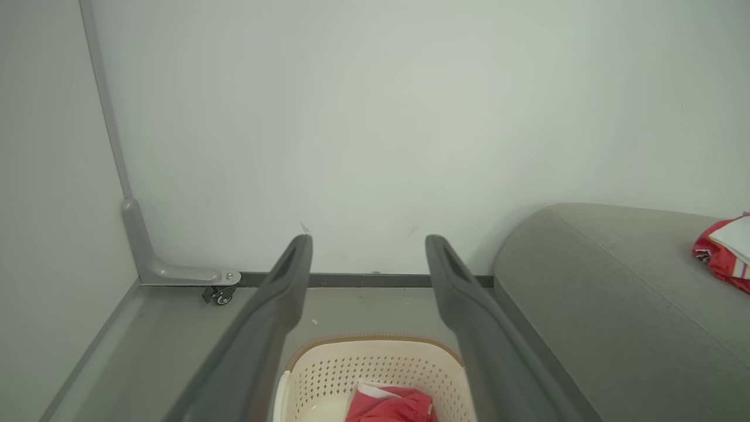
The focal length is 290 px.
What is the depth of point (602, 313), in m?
0.468
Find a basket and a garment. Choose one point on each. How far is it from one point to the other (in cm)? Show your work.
Basket: pixel (407, 362), depth ≈ 49.6 cm
Garment: pixel (387, 403), depth ≈ 47.8 cm
Difference in the image plane ≈ 7.2 cm
Depth difference = 49.6 − 47.8 = 1.8 cm
Distance = √(difference in the image plane² + depth difference²) = √(7.2² + 1.8²) = 7.4 cm
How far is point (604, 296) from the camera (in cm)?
47.3
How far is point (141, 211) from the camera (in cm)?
55.3
